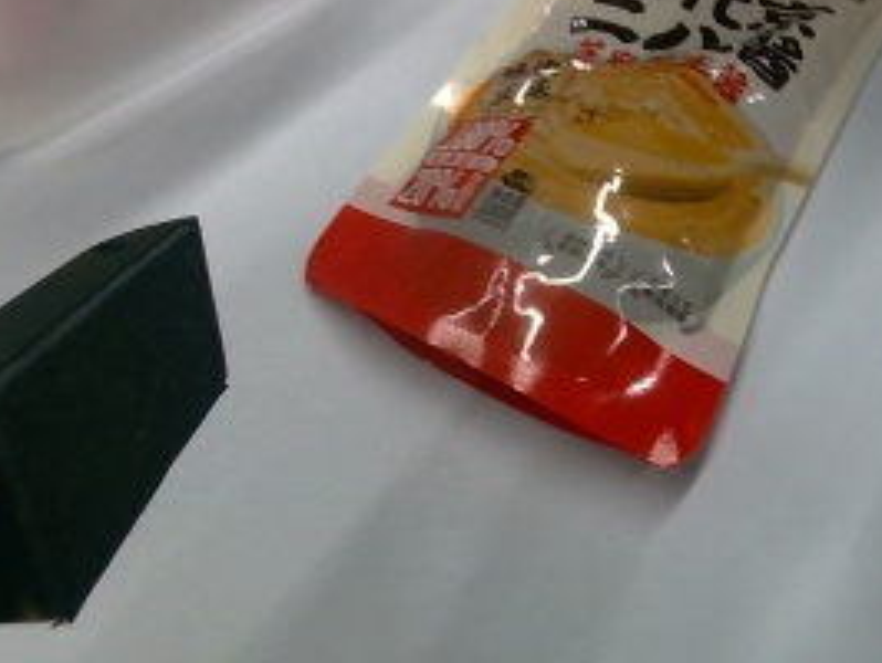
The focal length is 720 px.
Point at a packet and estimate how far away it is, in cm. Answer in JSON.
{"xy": [555, 240], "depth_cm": 14.0}
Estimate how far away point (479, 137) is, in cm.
16.1
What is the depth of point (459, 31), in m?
0.206
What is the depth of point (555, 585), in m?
0.127
